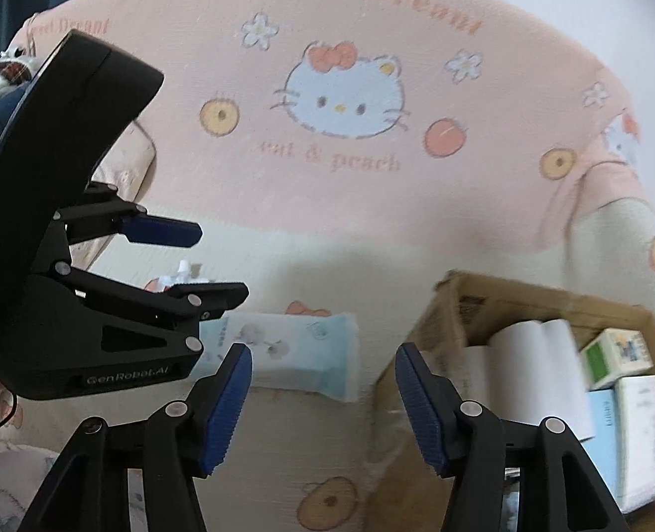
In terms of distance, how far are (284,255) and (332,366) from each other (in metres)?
0.194

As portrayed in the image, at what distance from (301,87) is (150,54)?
0.809 feet

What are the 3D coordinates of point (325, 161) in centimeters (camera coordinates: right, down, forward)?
(-0.3, -16.1, 45.4)

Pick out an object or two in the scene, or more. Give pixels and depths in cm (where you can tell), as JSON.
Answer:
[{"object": "cardboard box", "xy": [412, 504]}, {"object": "pink Hello Kitty blanket", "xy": [343, 96], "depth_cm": 40.1}, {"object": "white notepad", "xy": [642, 430]}, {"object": "green-and-white carton", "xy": [615, 359]}]

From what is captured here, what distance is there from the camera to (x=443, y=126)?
16.67 inches

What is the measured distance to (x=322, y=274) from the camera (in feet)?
1.410

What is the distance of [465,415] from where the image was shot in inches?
2.74

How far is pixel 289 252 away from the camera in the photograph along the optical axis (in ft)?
1.460

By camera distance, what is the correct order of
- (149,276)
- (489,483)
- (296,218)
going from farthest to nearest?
1. (296,218)
2. (149,276)
3. (489,483)

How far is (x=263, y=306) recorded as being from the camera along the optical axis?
0.384m

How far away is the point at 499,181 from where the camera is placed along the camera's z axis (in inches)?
17.42

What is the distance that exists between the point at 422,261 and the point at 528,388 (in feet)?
1.018

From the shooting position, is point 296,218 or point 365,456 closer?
point 365,456

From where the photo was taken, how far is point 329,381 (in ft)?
0.978

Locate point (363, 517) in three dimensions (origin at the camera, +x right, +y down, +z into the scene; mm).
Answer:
(39, 256, 234)

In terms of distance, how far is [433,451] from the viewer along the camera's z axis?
69 millimetres

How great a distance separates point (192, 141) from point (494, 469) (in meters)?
0.495

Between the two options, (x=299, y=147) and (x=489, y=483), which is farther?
(x=299, y=147)
